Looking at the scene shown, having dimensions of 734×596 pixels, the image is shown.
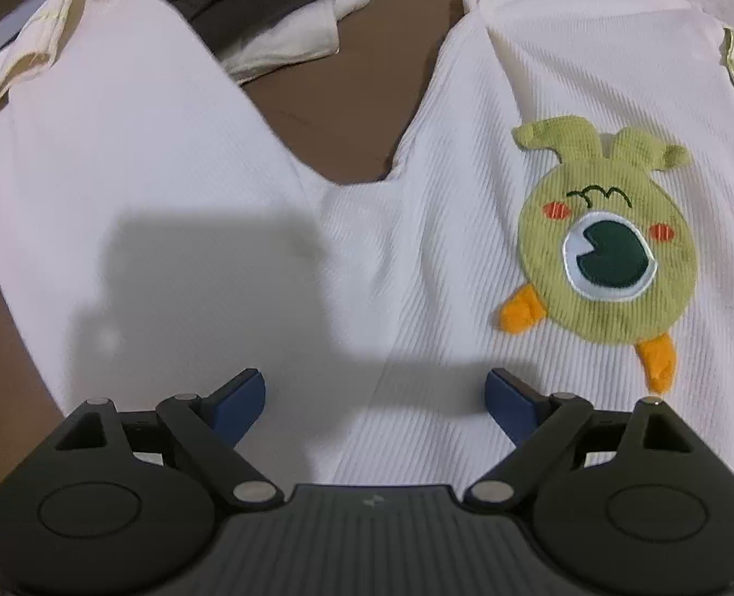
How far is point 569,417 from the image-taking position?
0.295 ft

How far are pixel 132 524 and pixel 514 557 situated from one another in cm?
5.8

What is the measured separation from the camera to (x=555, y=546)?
47 mm

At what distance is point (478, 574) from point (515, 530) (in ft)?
0.037

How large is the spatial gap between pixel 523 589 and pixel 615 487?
0.029 meters

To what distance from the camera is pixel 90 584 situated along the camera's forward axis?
35mm

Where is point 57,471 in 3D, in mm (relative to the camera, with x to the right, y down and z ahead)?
(-60, 34, 56)

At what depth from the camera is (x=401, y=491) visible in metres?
0.064

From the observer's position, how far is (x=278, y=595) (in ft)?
0.134

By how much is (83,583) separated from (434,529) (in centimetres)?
5.3

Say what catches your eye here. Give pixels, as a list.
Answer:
- white ribbed garment (377,248)
- brown table (343,91)

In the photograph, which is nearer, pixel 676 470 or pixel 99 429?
pixel 676 470

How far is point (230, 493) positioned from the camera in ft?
0.205

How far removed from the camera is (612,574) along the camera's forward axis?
0.039 metres

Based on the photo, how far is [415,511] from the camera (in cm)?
5.9

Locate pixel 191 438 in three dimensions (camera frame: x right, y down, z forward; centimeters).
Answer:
(-3.9, 3.1, 8.0)

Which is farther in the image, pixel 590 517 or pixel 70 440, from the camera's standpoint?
pixel 70 440
